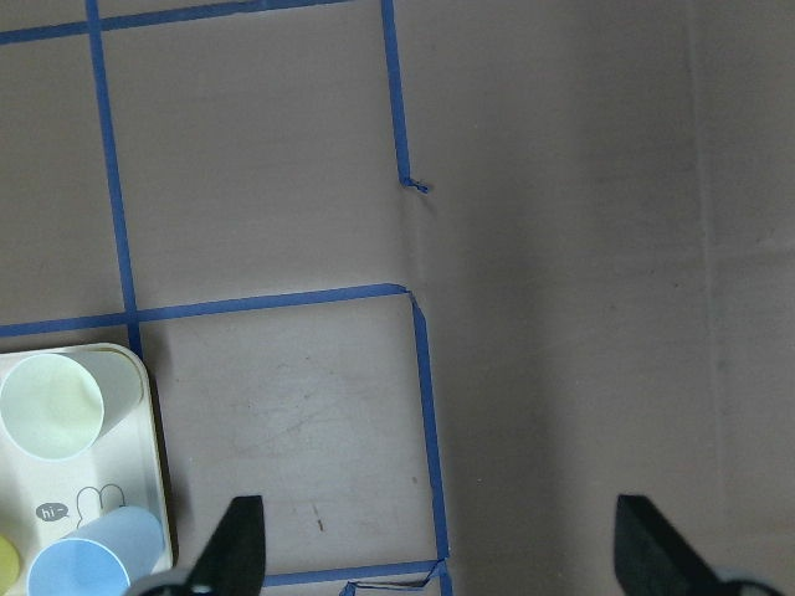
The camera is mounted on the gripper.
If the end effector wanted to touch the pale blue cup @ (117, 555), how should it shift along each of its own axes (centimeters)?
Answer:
Left by 21.9 centimetres, down by 15.5 centimetres, forward by 23.7 centimetres.
